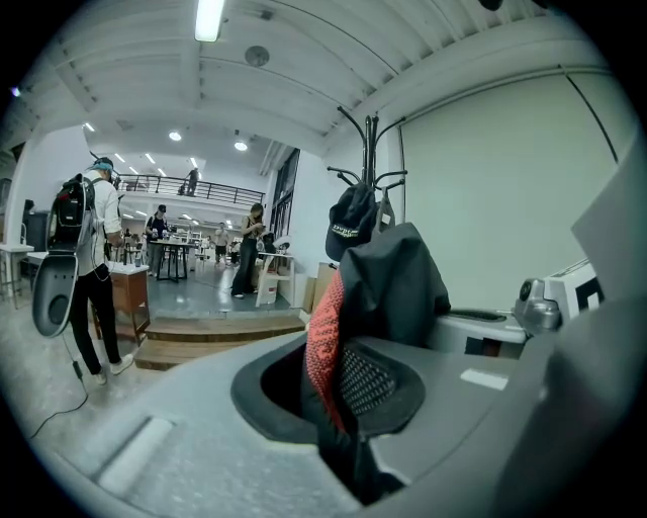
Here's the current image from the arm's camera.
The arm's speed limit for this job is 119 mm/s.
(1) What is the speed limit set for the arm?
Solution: 119 mm/s
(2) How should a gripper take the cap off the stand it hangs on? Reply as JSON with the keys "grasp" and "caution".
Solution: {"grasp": "pinch the brim gently and lift it clear of the hook", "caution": "avoid pulling sideways, which could tip the stand"}
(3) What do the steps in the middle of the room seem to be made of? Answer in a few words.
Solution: Wood, or wood-look boards
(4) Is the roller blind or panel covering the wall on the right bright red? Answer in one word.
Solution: No
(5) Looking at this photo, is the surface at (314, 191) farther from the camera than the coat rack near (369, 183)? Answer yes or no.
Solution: Yes
